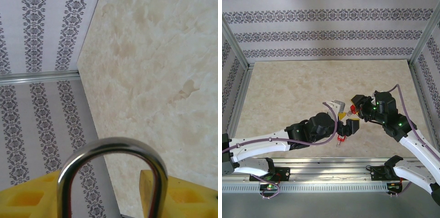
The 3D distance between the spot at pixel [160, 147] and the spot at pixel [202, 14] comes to 28 cm.
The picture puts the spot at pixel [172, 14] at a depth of 35 cm.
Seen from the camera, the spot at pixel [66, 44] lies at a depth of 76 cm.
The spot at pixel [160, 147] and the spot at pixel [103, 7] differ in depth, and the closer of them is the spot at pixel [160, 147].
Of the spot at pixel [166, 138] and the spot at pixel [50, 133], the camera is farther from the spot at pixel [50, 133].
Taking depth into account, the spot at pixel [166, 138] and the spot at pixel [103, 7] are 45 cm apart.
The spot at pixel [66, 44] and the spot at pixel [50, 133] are 40 cm apart.
